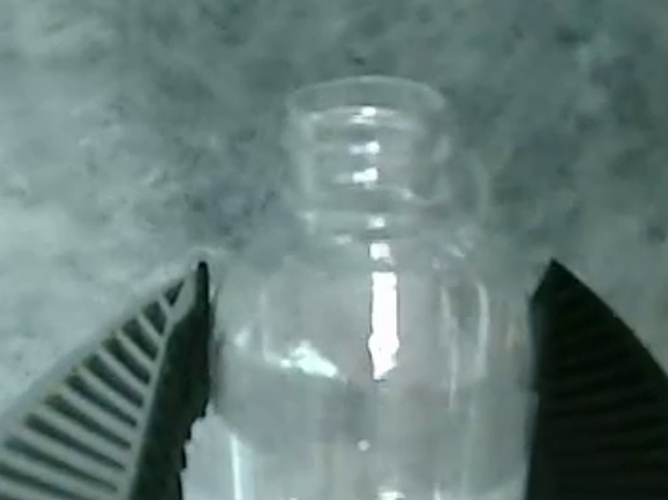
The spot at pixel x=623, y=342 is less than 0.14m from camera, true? Yes
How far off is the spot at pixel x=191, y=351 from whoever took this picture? Approx. 11.4cm
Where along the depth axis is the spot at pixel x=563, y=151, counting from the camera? Approx. 12.5cm
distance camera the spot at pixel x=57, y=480 Approx. 8.8cm
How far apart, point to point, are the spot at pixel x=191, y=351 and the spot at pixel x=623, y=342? Approx. 5.6cm
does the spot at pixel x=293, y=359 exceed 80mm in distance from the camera Yes
